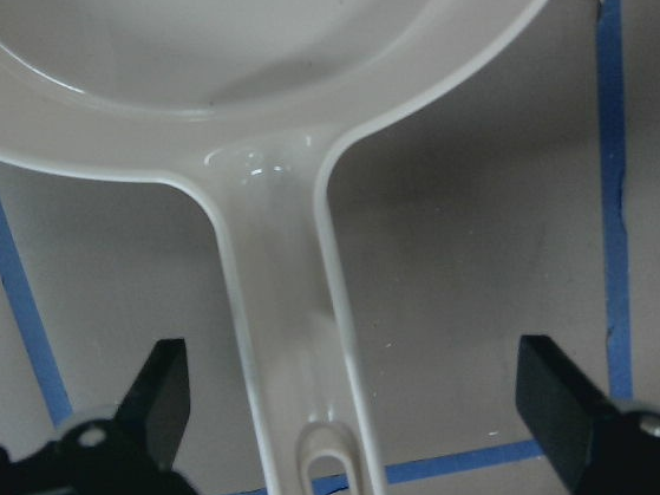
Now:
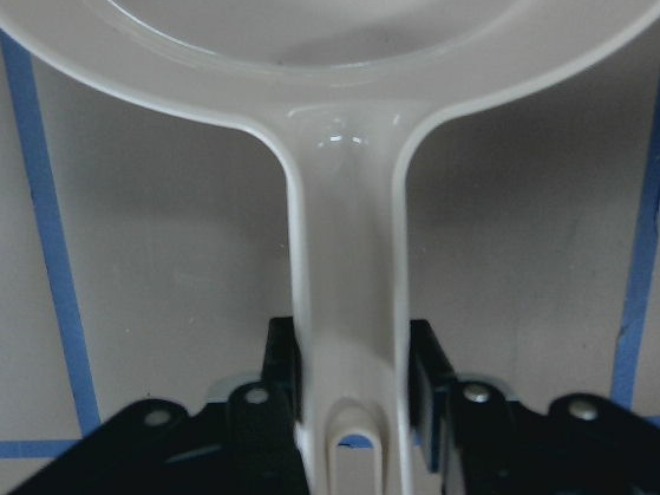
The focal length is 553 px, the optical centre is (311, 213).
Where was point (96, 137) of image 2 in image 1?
[57, 217]
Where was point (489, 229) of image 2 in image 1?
[457, 251]
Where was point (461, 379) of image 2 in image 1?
on the gripper
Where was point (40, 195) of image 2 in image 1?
[11, 281]
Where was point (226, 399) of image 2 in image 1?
on the gripper
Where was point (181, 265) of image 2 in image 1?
[159, 330]
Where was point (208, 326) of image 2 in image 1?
[195, 387]
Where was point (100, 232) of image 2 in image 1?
[75, 308]
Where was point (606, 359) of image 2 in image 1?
[599, 363]
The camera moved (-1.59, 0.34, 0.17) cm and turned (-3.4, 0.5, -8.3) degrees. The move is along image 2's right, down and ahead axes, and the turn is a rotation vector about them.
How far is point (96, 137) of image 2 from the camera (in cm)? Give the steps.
In image 1: (57, 217)
Lens distortion: small
With the camera's turn undone = (57, 217) rotated by (3.4, -0.5, 8.3) degrees = (55, 147)
Shift in x = 55 - 96 = -41 px
Pixels from centre = 55 - 311 = -256 px
Depth = (focal length * move right - pixels from centre * move ahead) / shift = (553 * (-1.59) - (-256) * 0.17) / (-41) = (-879.27 - (-43.52)) / (-41) = -835.75 / (-41) = 20.4 cm
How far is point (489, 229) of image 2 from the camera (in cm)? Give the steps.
In image 1: (457, 251)
Lens distortion: small
With the camera's turn undone = (457, 251) rotated by (3.4, -0.5, 8.3) degrees = (447, 238)
Shift in x = 447 - 489 = -42 px
Pixels from centre = 447 - 311 = 136 px
Depth = (focal length * move right - pixels from centre * move ahead) / shift = (553 * (-1.59) - 136 * 0.17) / (-42) = (-879.27 - 23.12) / (-42) = -902.39 / (-42) = 21.5 cm
